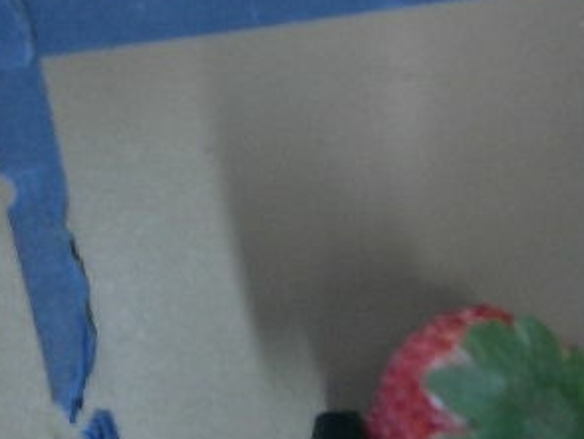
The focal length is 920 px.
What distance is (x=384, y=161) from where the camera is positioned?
144mm

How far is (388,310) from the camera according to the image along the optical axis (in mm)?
152

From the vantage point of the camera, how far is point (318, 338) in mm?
154

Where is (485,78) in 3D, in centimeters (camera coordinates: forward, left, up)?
(13.8, -3.0, 2.2)

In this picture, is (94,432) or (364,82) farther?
(94,432)

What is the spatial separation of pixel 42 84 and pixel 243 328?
0.05 metres

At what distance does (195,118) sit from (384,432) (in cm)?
5.6

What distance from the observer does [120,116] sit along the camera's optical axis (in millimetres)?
143

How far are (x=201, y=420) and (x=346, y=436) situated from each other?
0.083ft

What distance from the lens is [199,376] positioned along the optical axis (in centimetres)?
15.7

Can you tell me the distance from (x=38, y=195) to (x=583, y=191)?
0.09 metres

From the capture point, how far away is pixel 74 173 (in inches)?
5.78

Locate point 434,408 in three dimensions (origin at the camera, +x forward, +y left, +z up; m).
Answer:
(0.136, -0.021, -0.027)

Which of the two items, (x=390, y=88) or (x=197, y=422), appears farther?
(x=197, y=422)

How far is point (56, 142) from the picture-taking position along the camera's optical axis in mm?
145

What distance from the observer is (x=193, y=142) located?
0.473ft

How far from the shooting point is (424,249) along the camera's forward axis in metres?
0.15

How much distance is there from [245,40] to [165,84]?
14 millimetres

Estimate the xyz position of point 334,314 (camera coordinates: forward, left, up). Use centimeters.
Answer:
(15.3, -0.7, -1.5)

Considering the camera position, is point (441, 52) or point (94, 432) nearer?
point (441, 52)

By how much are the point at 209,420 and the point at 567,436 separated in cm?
6.0
